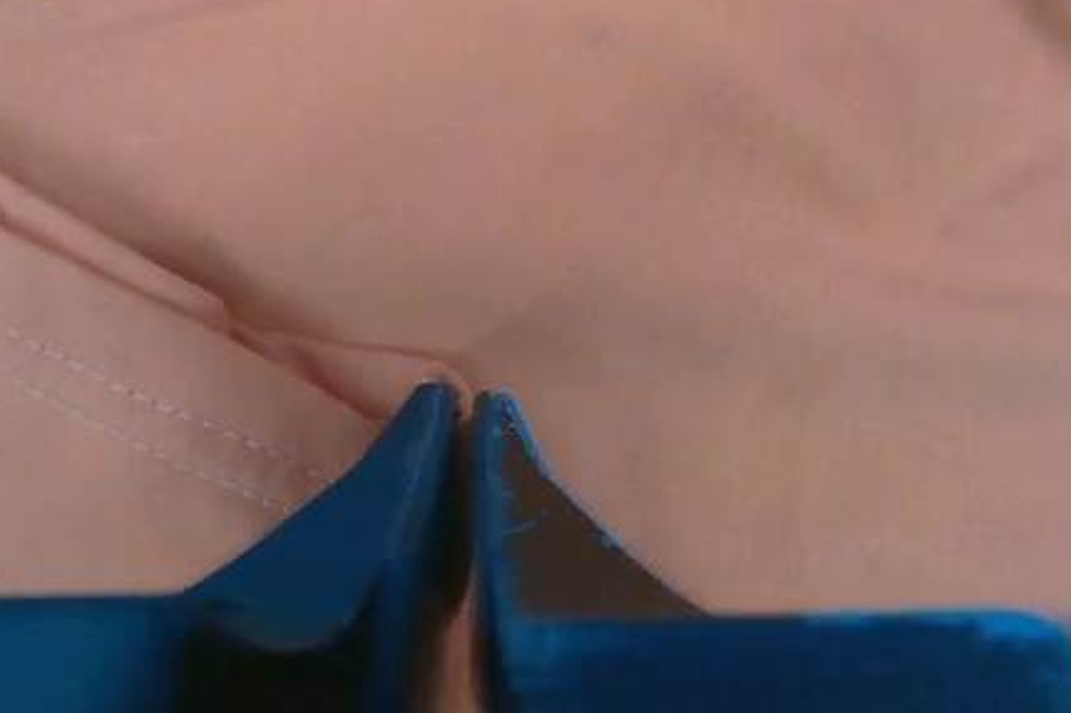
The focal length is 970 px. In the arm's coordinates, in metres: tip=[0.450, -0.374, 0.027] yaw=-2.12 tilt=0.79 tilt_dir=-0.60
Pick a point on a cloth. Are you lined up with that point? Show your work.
Cloth: at (741, 55)
Spot straight below the gripper: (463, 395)
Gap right in the picture ≈ 0.045 m
Gap up in the picture ≈ 0.055 m
Picture right, in the arm's axes = (cos(yaw), sin(yaw)) = (cos(-2.12), sin(-2.12)) = (-0.522, -0.853)
Picture up, in the arm's axes = (-sin(yaw), cos(yaw)) = (0.853, -0.522)
Move = gap right × picture right + gap up × picture up = 0.045 × (-0.522, -0.853) + 0.055 × (0.853, -0.522) = (0.023, -0.067) m
Target = tip + move = (0.450, -0.374) + (0.023, -0.067) = (0.473, -0.441) m
Distance to move = √(0.023² + (-0.067)²) = 0.071 m
Lined up (within 0.02 m)? 0.071 ≥ 0.02, so no
